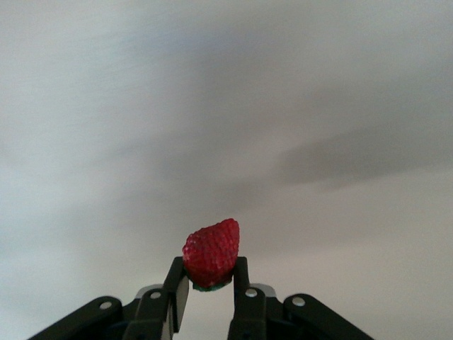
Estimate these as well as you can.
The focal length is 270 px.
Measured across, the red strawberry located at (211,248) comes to 3.0 centimeters.
